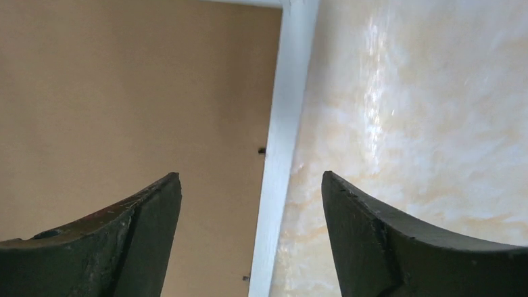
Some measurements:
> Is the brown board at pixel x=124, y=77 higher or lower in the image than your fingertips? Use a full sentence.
The brown board at pixel x=124, y=77 is higher in the image.
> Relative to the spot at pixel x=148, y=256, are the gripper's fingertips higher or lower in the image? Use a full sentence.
In the image, the gripper's fingertips appear higher than the spot at pixel x=148, y=256.
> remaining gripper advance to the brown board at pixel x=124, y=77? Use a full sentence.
Projected onto the approach axis, the distance from the fingertips to the brown board comes to 8.4 cm.
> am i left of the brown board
nope
